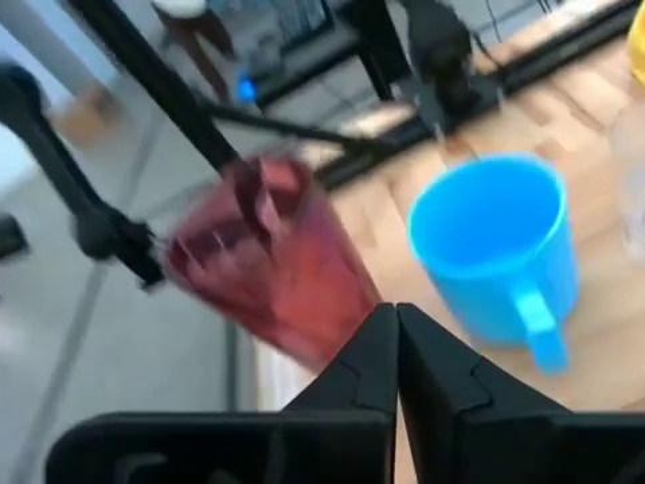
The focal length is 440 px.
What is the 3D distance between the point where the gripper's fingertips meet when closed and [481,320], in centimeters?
14.7

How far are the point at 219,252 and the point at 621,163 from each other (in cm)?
29.7

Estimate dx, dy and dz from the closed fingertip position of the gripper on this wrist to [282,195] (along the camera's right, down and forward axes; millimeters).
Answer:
(-40, -43, 117)

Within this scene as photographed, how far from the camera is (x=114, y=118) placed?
17.103ft

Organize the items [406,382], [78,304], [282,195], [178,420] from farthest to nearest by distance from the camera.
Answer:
1. [78,304]
2. [282,195]
3. [406,382]
4. [178,420]

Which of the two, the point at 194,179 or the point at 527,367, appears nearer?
the point at 527,367

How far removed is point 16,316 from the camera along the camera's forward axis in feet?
10.26

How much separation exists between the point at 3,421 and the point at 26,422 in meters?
0.22

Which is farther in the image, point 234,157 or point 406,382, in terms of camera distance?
point 234,157

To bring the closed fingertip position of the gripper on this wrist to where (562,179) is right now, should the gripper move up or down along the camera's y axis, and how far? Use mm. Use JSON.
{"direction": "up", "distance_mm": 69}

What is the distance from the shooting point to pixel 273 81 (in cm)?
109.5

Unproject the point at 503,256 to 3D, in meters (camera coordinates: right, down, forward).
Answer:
(0.118, 0.009, 0.274)

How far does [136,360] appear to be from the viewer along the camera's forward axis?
2159mm

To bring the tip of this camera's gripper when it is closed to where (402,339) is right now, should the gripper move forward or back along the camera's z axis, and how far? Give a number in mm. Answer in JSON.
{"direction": "back", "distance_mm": 21}

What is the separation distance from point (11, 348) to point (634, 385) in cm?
344.3

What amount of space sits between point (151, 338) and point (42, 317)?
1.20 meters

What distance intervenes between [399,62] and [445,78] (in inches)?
16.77

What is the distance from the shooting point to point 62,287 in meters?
3.07

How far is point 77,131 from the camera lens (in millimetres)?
4891

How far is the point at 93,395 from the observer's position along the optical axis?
2.15 meters

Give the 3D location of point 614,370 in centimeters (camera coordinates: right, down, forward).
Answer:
(16.3, 7.2, 22.7)

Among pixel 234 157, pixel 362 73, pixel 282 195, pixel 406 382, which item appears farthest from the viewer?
pixel 362 73

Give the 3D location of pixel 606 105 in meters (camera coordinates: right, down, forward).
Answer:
(0.382, -0.184, 0.551)

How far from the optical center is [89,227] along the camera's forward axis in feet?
2.44

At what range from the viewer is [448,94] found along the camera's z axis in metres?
0.67

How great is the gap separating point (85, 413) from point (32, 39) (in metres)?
4.14

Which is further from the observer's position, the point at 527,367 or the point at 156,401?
the point at 156,401
